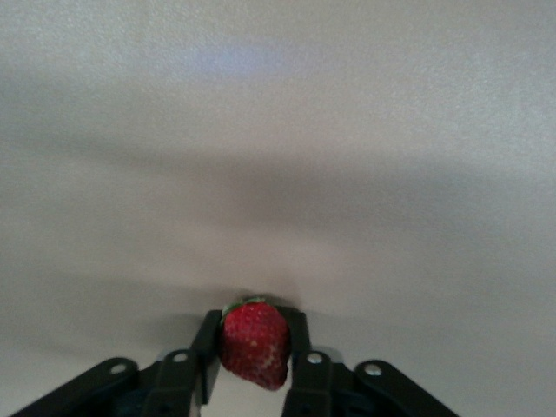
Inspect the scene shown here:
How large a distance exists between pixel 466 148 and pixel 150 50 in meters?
0.127

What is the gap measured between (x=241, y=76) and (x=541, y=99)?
118 mm

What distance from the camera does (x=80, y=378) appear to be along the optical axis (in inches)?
4.15

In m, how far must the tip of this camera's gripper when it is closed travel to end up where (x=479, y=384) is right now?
0.118

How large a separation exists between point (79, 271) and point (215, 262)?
57mm

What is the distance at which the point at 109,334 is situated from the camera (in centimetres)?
15.0

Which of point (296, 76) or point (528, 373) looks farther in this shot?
point (528, 373)

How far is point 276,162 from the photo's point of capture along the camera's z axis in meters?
0.132

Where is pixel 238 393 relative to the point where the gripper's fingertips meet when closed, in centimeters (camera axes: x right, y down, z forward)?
(-1.0, 3.0, 0.0)

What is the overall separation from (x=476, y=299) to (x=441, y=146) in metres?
0.076

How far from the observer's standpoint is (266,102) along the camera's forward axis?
0.126 meters

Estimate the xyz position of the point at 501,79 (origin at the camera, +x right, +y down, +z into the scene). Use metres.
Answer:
(0.086, -0.050, 0.129)

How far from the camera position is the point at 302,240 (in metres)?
0.143

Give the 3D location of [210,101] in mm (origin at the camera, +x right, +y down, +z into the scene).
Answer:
(-26, -40, 124)

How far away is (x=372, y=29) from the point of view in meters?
0.121

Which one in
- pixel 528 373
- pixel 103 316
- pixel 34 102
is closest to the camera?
pixel 34 102

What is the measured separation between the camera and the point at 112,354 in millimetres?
153

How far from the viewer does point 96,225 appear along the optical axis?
5.33 inches

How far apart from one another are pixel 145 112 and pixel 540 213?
0.557 ft

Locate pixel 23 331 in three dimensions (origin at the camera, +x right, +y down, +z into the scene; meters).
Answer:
(-0.113, 0.054, 0.147)

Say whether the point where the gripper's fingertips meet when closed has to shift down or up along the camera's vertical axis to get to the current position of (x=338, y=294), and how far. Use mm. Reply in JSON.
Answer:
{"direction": "up", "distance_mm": 21}

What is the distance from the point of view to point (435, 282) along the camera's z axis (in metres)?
0.153

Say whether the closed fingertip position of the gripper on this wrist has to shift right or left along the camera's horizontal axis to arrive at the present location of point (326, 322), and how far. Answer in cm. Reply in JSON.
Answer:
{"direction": "right", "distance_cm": 3.2}

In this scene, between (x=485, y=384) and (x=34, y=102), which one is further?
(x=485, y=384)

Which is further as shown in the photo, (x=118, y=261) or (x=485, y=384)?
(x=485, y=384)

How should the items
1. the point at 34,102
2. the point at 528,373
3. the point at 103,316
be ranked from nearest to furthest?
the point at 34,102 → the point at 103,316 → the point at 528,373

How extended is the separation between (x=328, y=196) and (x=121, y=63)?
92 millimetres
